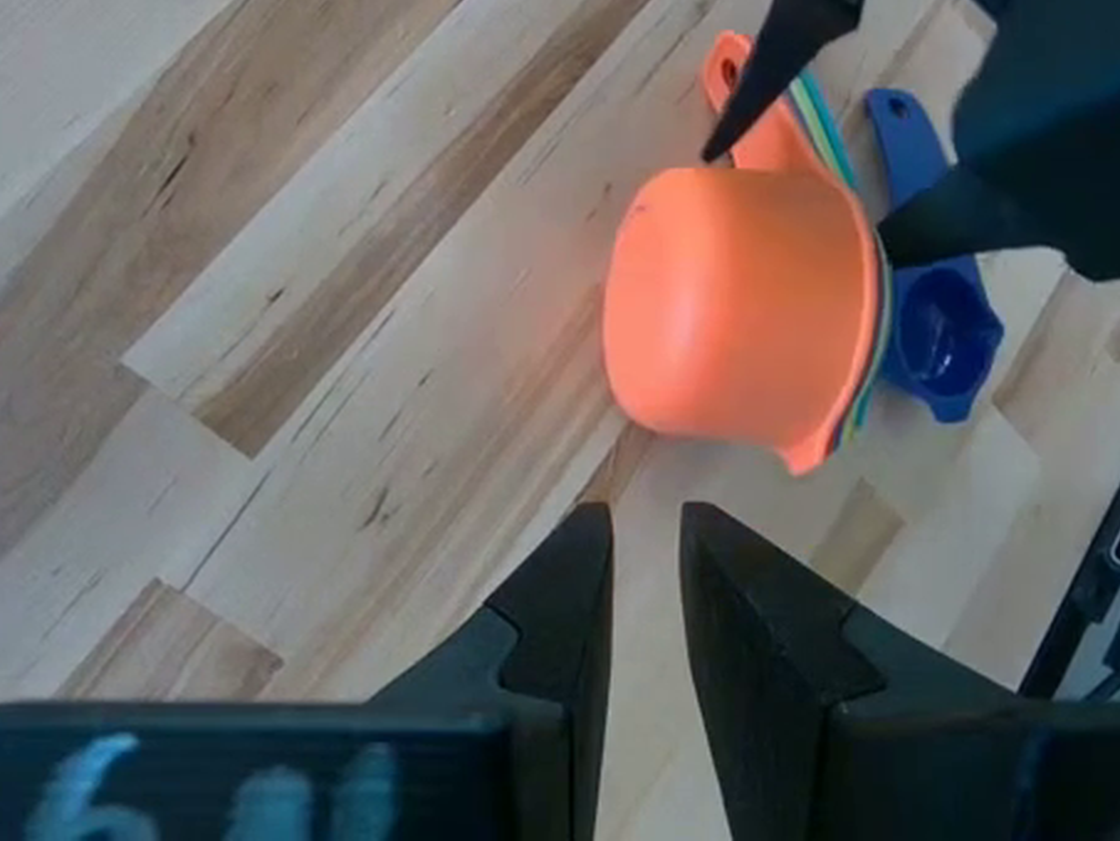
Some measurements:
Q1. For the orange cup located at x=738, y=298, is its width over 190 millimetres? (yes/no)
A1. no

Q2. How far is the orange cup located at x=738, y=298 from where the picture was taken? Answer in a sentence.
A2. The estimated depth of the orange cup located at x=738, y=298 from the camera is 208 millimetres.

